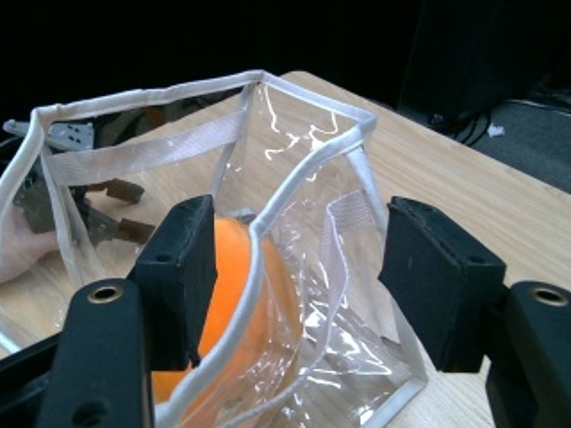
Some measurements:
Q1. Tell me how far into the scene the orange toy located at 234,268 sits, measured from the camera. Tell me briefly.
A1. Measured from the camera, the orange toy located at 234,268 is 22.8 centimetres away.

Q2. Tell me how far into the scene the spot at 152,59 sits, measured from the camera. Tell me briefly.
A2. Measured from the camera, the spot at 152,59 is 107.8 centimetres away.

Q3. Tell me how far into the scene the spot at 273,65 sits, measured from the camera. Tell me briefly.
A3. Measured from the camera, the spot at 273,65 is 134.4 centimetres away.

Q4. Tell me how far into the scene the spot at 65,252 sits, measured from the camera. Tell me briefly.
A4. Measured from the camera, the spot at 65,252 is 30.5 centimetres away.

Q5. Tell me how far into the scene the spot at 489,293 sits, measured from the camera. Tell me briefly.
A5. Measured from the camera, the spot at 489,293 is 7.5 centimetres away.

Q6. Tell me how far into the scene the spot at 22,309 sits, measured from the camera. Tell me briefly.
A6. Measured from the camera, the spot at 22,309 is 36.7 centimetres away.

